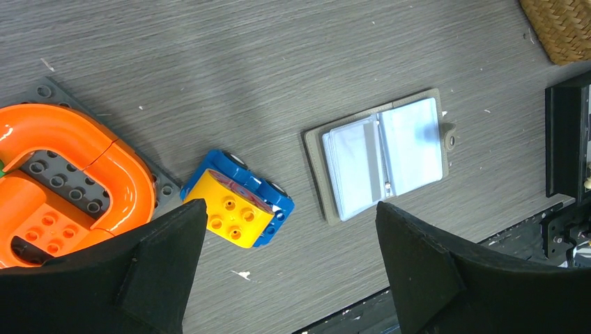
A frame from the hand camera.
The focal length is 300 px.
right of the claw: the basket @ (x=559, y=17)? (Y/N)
Y.
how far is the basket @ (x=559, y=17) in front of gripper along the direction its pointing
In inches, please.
About 9.8 in.
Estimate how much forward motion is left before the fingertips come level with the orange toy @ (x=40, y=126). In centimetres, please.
About 7.4 cm.
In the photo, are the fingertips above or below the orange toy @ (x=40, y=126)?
Below.
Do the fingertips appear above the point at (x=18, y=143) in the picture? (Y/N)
N.
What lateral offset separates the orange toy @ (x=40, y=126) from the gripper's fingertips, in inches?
6.9 in left.
